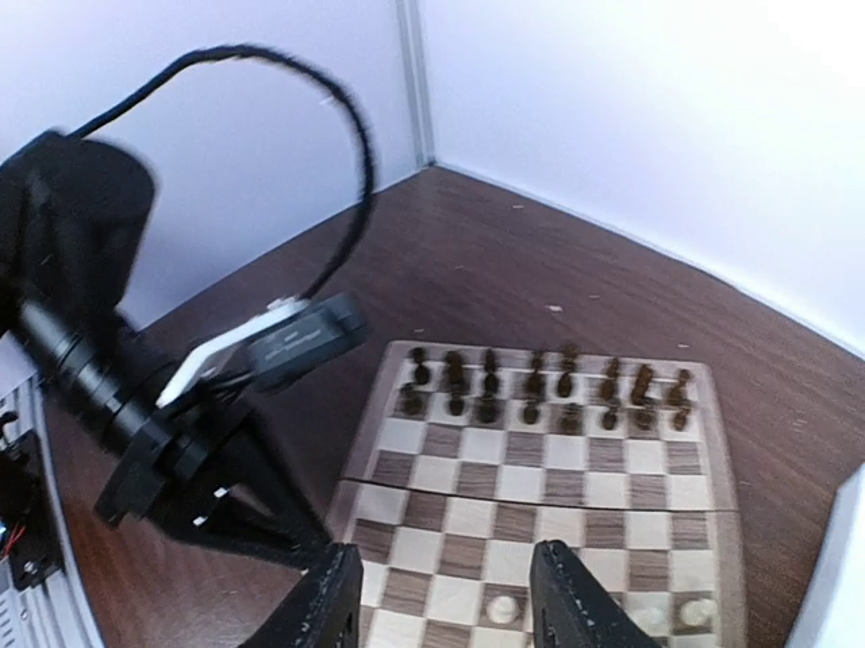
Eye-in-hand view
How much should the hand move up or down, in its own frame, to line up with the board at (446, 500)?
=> down 5.7 inches
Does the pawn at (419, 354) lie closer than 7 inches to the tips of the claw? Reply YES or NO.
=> NO
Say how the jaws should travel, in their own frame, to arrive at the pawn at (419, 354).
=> left 0.7 inches, down 3.3 inches, forward 10.2 inches
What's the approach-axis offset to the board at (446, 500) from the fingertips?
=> 6.4 inches
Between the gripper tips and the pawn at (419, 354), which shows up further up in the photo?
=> the pawn at (419, 354)
